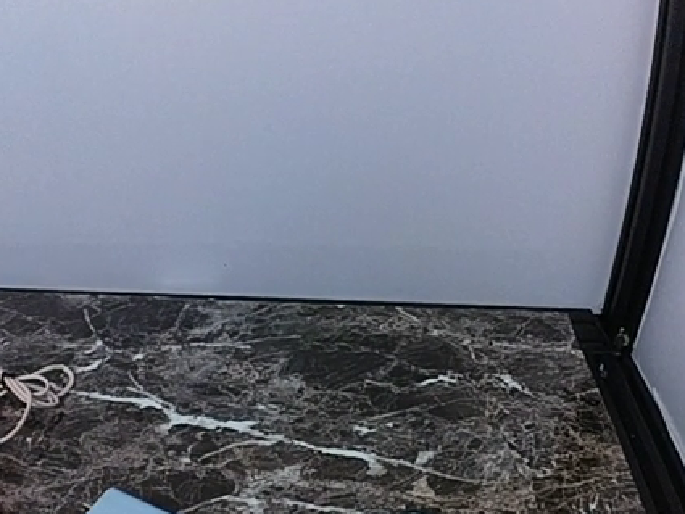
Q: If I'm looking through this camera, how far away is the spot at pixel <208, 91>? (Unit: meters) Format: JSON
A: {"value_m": 0.416}
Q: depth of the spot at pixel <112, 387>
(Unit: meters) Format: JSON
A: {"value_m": 0.356}
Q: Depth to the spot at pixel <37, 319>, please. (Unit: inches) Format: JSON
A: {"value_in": 17.0}
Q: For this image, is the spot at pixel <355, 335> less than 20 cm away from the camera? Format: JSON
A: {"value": false}
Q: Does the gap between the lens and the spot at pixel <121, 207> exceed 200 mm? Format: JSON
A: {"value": true}
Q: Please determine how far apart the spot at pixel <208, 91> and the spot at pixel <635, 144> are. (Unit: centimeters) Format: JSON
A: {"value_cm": 34.5}
